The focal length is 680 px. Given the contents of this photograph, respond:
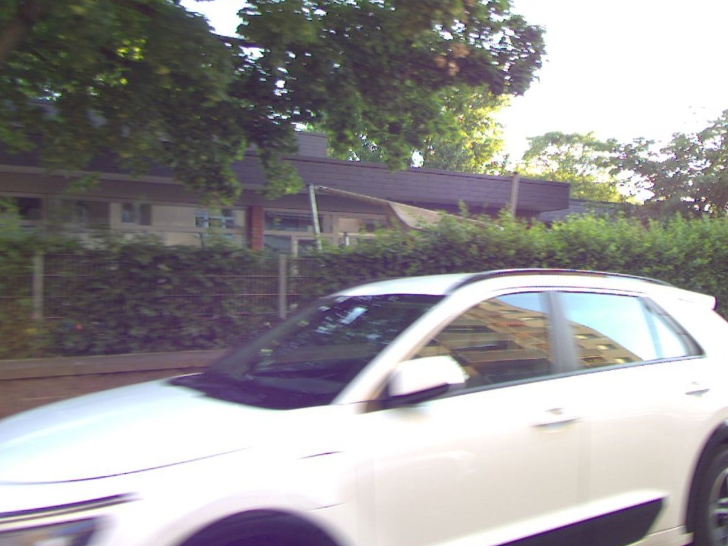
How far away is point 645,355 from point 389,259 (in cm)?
545

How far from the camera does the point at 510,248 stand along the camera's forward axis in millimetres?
9595

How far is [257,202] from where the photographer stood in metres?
15.0

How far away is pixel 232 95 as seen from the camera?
10.9 m

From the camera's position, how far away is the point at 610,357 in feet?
10.7

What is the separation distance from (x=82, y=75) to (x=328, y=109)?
146 inches

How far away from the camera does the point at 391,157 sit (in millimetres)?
11489

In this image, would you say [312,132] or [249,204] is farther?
[312,132]

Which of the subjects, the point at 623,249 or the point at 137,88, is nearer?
the point at 137,88

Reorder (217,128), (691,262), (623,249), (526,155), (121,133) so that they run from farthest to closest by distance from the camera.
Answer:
(526,155), (691,262), (623,249), (217,128), (121,133)

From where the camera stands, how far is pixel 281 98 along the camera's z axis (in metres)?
9.33

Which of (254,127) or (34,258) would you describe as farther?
(254,127)

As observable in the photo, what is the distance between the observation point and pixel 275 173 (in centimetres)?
1068

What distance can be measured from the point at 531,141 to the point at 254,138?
156 ft

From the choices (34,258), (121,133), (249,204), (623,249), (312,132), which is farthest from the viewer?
(312,132)

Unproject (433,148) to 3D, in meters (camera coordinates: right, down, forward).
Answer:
(5.63, -9.59, 54.15)

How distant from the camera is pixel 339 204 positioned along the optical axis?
53.2 ft

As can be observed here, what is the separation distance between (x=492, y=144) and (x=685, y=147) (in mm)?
44149

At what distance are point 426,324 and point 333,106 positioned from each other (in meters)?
8.22

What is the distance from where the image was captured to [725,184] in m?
16.2

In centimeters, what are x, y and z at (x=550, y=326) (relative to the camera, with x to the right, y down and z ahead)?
(89, 25, 320)

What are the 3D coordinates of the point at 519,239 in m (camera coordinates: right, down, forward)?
(2.23, -0.46, 9.59)

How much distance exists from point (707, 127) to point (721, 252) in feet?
18.1
